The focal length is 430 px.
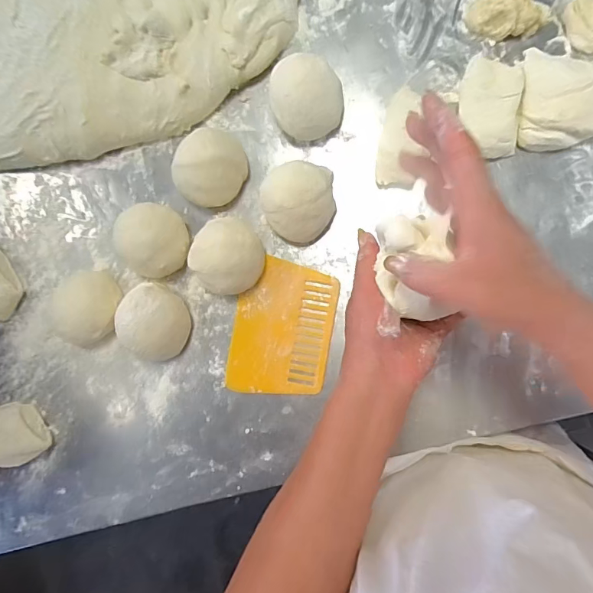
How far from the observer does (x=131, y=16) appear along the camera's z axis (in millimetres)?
482

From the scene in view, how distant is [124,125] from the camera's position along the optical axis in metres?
0.512

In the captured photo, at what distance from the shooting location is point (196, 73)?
48.4cm

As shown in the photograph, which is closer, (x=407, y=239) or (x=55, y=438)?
(x=407, y=239)

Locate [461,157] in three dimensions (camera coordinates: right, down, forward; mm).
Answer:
(106, -89, 273)

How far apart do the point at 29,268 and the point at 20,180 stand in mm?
117

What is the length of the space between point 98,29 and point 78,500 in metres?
0.560

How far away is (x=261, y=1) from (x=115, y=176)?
0.869 ft

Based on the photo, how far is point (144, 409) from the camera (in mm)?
535

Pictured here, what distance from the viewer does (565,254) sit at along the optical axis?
456mm

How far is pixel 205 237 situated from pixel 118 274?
0.143 metres

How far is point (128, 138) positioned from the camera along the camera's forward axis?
0.524 metres

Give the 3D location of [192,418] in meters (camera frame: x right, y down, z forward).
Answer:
(-0.126, 0.148, 0.519)

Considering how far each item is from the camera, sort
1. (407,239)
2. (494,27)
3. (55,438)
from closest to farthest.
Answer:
(407,239) < (494,27) < (55,438)

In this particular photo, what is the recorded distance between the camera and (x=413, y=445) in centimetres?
47.7

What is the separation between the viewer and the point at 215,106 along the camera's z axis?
1.673 ft

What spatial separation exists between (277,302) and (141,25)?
0.339m

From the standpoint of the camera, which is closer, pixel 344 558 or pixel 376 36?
pixel 344 558

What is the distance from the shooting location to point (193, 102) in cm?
49.4

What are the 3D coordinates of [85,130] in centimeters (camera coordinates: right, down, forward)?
(-24.6, -19.3, 50.4)

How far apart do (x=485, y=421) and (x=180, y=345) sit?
360 mm

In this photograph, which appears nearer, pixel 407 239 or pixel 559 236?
pixel 407 239

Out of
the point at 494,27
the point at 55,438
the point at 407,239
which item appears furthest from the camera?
the point at 55,438
